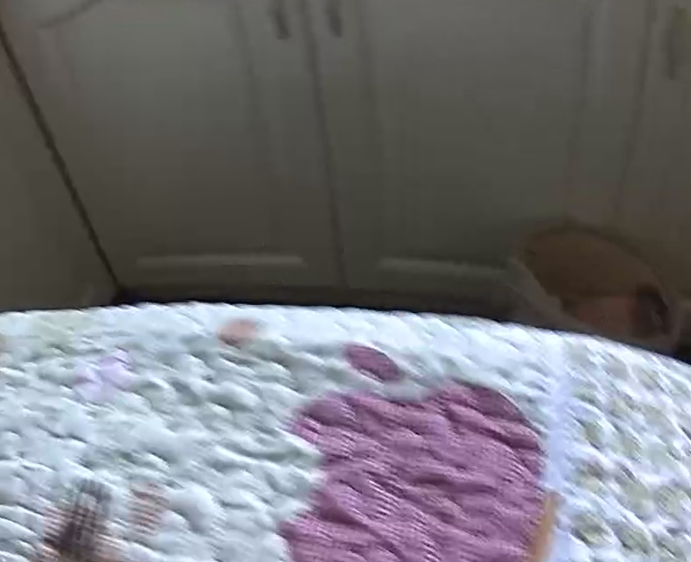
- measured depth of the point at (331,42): 0.719m.
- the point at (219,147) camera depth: 0.848m.
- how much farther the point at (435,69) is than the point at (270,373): 0.439m.
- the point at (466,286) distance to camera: 0.977m.
